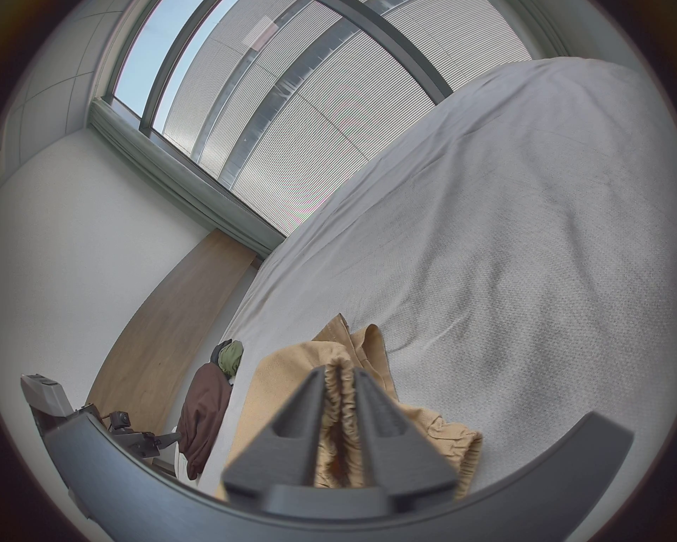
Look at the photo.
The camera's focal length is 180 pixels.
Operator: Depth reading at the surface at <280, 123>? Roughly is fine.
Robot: 0.88 m.
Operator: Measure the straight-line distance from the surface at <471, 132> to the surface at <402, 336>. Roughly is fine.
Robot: 0.39 m.
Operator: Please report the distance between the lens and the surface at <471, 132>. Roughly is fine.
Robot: 0.25 m.
